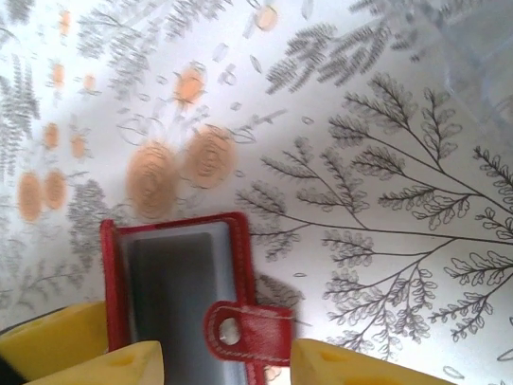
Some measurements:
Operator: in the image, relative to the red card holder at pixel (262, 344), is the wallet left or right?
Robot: left
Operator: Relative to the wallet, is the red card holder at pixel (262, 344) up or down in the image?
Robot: down
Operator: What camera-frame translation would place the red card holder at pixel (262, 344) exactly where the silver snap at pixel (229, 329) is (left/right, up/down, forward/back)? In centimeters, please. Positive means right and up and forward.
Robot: -1.3, 0.5, 0.4
